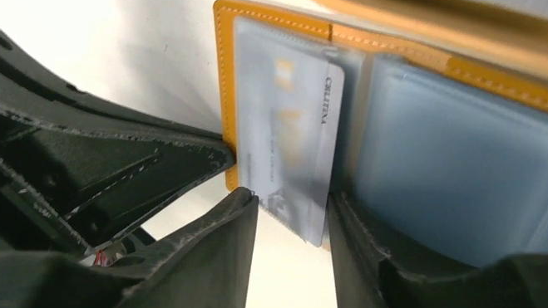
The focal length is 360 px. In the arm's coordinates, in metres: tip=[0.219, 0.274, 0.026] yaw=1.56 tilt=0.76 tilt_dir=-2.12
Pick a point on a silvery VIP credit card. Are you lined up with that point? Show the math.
Silvery VIP credit card: pixel (289, 80)
Going straight down, the gripper lands at: (301, 189)
Offset right in the picture ≈ -0.007 m
Offset up in the picture ≈ 0.046 m
Picture right, in the arm's axes = (cos(yaw), sin(yaw)) = (cos(1.56), sin(1.56)) = (0.011, 1.000)
Picture up, in the arm's axes = (-sin(yaw), cos(yaw)) = (-1.000, 0.011)
Move = offset right × picture right + offset up × picture up = -0.007 × (0.011, 1.000) + 0.046 × (-1.000, 0.011) = (-0.046, -0.006) m
Goal = tip + move = (0.219, 0.274) + (-0.046, -0.006) = (0.173, 0.268) m
Distance to move = √((-0.046)² + (-0.006)²) = 0.046 m
Lined up (within 0.02 m)? 0.046 ≥ 0.02, so no
